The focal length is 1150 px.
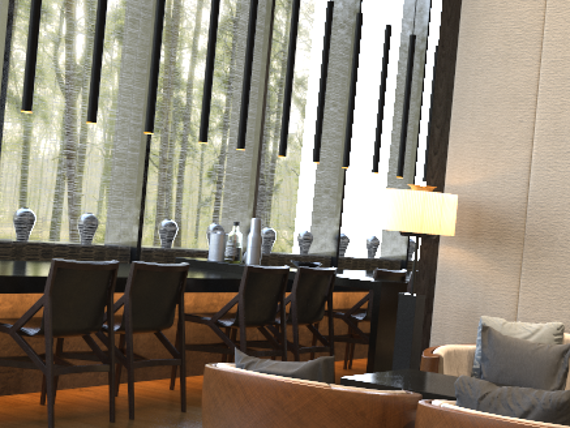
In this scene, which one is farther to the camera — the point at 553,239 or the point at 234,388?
the point at 553,239

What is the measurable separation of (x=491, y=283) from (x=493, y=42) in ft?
4.13

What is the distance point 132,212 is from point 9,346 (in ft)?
9.06

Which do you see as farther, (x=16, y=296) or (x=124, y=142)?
(x=124, y=142)

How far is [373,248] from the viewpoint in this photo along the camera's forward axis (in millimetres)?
12465

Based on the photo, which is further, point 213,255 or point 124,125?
point 124,125

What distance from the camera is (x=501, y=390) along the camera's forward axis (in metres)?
3.41

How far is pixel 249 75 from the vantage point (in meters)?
8.17

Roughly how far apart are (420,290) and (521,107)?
1101mm

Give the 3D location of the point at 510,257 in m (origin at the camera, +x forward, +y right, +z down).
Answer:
(5.87, 1.16, 0.22)

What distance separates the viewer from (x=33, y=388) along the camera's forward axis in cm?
666

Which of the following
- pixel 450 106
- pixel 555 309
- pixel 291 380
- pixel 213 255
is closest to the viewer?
pixel 291 380

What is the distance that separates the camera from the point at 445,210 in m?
5.70

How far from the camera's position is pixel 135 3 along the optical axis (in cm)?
898

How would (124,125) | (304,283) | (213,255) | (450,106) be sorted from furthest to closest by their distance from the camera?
(124,125) → (213,255) → (304,283) → (450,106)

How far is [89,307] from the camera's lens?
19.4ft

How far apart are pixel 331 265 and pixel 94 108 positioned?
16.7ft

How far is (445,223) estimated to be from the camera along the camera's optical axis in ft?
18.7

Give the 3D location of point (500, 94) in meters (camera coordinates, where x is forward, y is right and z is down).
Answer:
(5.96, 1.12, -0.62)

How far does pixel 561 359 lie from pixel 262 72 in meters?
5.70

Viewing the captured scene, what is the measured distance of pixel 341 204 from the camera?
1159cm

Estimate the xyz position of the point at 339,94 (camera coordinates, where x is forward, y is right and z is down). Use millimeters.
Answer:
(11675, 558, -1204)

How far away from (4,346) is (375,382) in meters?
2.77
